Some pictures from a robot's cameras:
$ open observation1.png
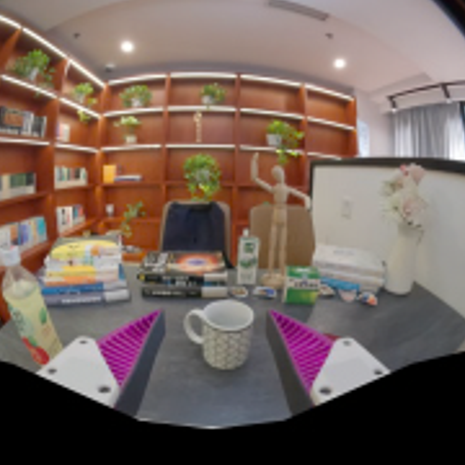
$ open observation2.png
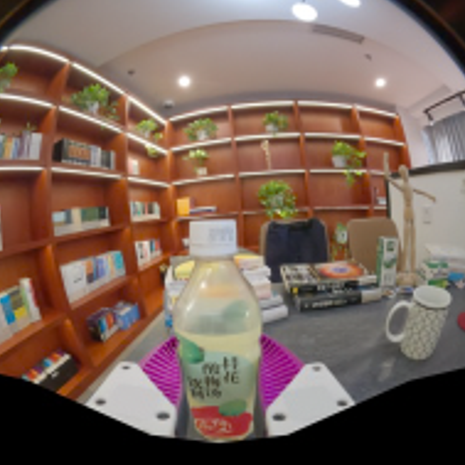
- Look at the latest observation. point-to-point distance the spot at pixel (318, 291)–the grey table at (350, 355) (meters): 0.200
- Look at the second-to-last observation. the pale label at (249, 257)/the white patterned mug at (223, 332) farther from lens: pale label
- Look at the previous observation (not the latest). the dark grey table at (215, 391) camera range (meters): 0.271
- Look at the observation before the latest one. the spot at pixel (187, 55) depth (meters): 1.812
